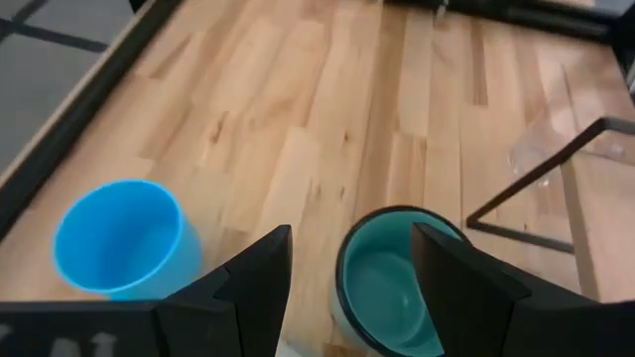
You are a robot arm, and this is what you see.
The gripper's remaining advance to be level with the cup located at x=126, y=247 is 159 mm.
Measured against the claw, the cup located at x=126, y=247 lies left.
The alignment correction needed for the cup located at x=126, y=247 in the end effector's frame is 190 mm to the left and 102 mm down.
